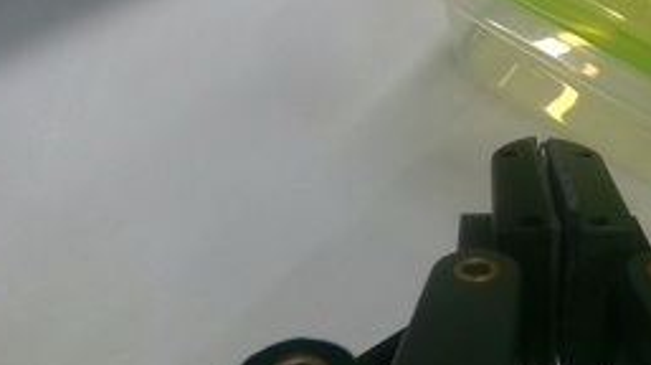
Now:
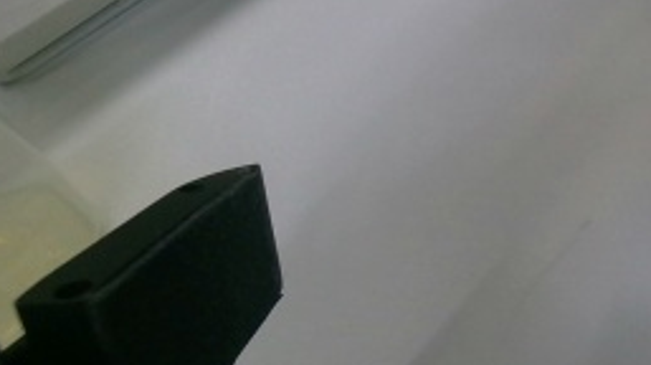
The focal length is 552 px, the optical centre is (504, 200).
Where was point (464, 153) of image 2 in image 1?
[405, 313]
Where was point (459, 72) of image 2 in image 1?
[404, 190]
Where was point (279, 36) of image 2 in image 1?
[155, 81]
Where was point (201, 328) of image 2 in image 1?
on the gripper
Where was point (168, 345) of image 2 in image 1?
on the gripper
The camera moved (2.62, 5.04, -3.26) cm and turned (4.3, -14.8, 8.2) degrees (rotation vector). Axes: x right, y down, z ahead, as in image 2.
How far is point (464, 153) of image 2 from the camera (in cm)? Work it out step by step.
Same point in image 1: (405, 313)
Lens distortion: small
Without the rotation = (405, 313) rotated by (-4.3, 14.8, -8.2) degrees = (568, 359)
Shift in y = 359 - 153 = 206 px
Pixels from centre = 359 - 200 = 159 px
Depth = (focal length * move down - pixels from centre * move ahead) / shift = (552 * 5.04 - 159 * (-3.26)) / 206 = (2782.08 - (-518.34)) / 206 = 3300.42 / 206 = 16.0 cm
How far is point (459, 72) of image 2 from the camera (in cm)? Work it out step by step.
Same point in image 1: (404, 190)
Lens distortion: small
Without the rotation = (404, 190) rotated by (-4.3, 14.8, -8.2) degrees = (550, 235)
Shift in y = 235 - 72 = 163 px
Pixels from centre = 235 - 200 = 35 px
Depth = (focal length * move down - pixels from centre * move ahead) / shift = (552 * 5.04 - 35 * (-3.26)) / 163 = (2782.08 - (-114.1)) / 163 = 2896.18 / 163 = 17.8 cm
